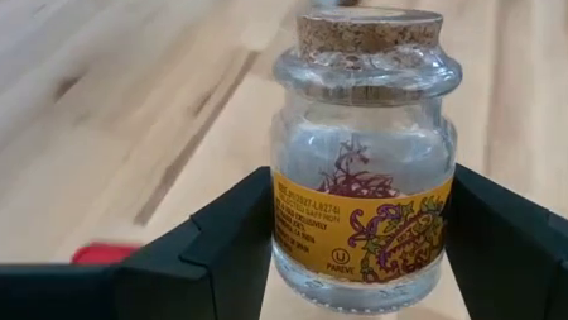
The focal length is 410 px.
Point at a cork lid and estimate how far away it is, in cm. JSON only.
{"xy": [366, 60], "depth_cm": 7.4}
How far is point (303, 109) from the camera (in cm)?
7.8
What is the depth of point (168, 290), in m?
0.046
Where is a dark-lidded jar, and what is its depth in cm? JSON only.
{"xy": [364, 134], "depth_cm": 7.5}
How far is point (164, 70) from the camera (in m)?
0.378
